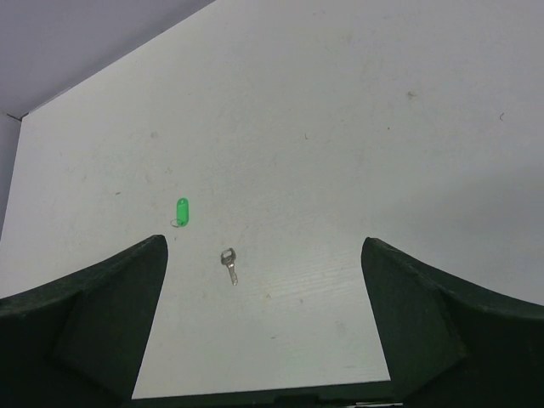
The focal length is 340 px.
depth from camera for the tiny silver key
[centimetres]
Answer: About 47.3 cm.
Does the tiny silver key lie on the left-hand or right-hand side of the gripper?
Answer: Left.
